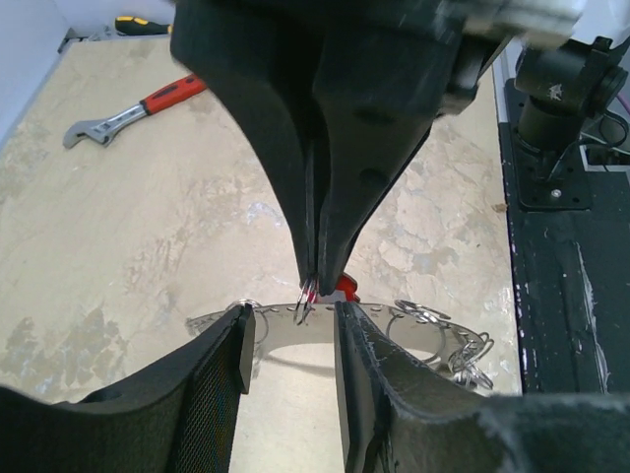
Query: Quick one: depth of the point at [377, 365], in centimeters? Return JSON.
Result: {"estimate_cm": 9.1}
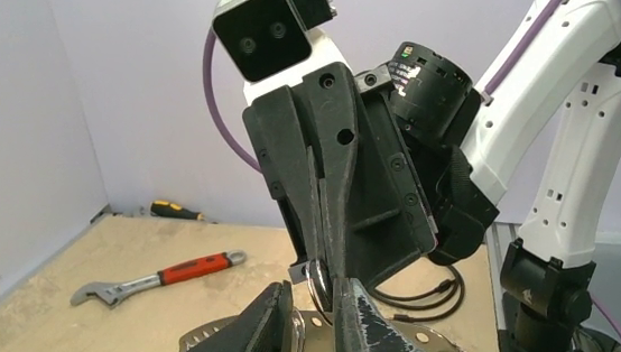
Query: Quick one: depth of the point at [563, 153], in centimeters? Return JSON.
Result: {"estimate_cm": 44.6}
